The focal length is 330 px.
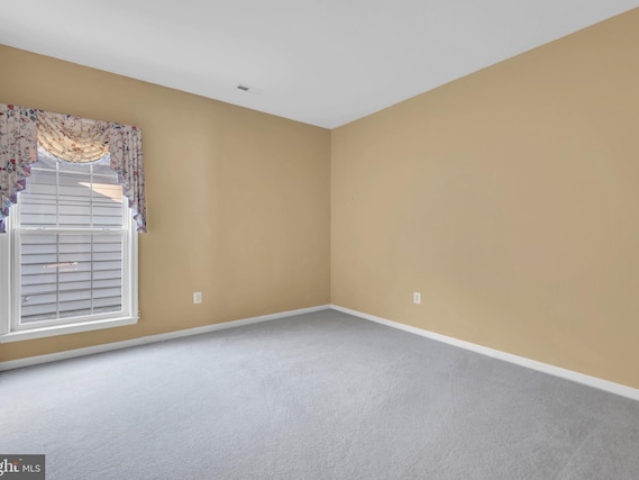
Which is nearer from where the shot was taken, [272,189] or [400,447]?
[400,447]

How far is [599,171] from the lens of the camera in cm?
231

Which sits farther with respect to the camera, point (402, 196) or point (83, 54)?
point (402, 196)

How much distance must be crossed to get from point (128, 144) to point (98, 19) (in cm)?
102

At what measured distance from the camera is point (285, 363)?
2826mm

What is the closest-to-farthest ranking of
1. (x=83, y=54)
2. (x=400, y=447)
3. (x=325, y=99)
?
(x=400, y=447) → (x=83, y=54) → (x=325, y=99)

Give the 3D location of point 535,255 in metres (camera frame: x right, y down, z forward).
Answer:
(1.75, 0.13, 2.66)

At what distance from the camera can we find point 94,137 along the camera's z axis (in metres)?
2.96

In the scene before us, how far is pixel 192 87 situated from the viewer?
3413mm

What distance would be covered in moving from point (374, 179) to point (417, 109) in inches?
36.2

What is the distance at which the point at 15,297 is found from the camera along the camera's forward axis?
9.04 ft

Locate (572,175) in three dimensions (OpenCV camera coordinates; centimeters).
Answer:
(188, -48, 244)

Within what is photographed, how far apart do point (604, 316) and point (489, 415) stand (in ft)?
3.80

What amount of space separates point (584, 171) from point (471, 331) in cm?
161

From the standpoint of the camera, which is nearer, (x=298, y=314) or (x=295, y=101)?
(x=295, y=101)

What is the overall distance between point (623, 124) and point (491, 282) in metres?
1.48

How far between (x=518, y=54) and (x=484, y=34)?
50cm

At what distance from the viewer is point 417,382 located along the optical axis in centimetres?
245

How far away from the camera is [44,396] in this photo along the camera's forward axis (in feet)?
7.50

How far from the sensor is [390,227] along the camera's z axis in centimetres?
391

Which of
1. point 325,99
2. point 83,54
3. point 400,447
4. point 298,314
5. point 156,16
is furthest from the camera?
point 298,314

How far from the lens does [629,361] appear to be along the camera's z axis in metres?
2.22

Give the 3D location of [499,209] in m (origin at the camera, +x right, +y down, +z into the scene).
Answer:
(1.57, -0.27, 2.88)
